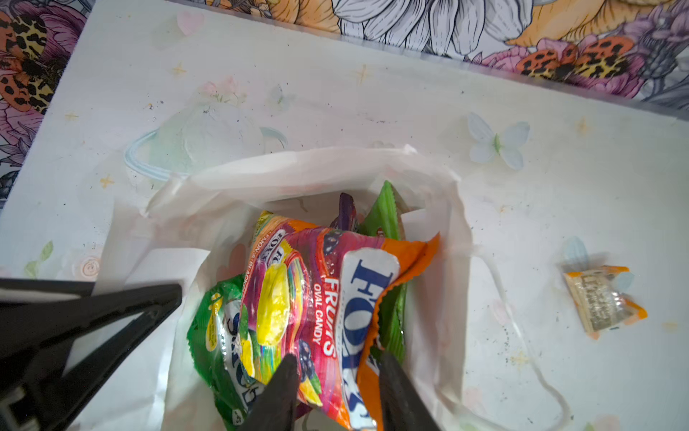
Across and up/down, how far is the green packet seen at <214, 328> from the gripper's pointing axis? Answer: Left: 89 millimetres / down: 53 millimetres
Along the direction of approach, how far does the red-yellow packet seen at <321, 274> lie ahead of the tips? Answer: 61 millimetres
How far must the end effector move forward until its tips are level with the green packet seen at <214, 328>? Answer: 67 millimetres
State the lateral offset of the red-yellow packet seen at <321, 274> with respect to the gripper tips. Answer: Left: 8 millimetres
